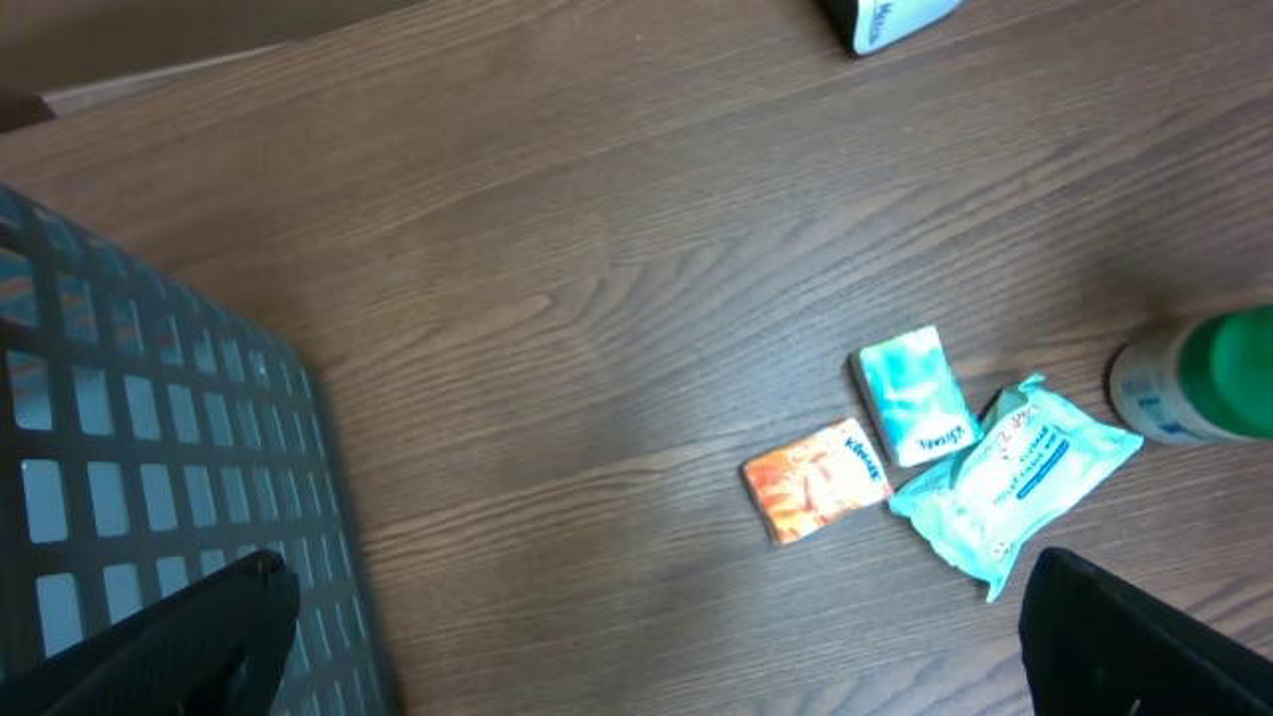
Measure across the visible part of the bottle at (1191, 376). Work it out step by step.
True span ≈ 6.6 cm
Endpoints: (1191, 321), (1191, 444)
Span in pixels = 444 − 321 = 123 px
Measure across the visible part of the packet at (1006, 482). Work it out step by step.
True span ≈ 11.7 cm
Endpoints: (939, 553), (1077, 409)
Span in pixels = √((1077 − 939)² + (553 − 409)²) = 199 px
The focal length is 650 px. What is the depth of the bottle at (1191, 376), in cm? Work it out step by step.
Distance = focal length × true span / span in pixels = 650 × 6.6 / 123 = 34.9 cm
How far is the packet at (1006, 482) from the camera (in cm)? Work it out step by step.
Distance = focal length × true span / span in pixels = 650 × 11.7 / 199 = 38.2 cm
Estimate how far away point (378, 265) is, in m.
0.458
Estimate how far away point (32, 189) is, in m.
0.497
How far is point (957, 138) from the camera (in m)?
0.432
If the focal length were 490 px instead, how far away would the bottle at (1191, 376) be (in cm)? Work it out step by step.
Distance = focal length × true span / span in pixels = 490 × 6.6 / 123 = 26.3 cm
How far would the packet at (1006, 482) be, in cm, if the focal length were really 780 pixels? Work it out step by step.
Distance = focal length × true span / span in pixels = 780 × 11.7 / 199 = 45.9 cm
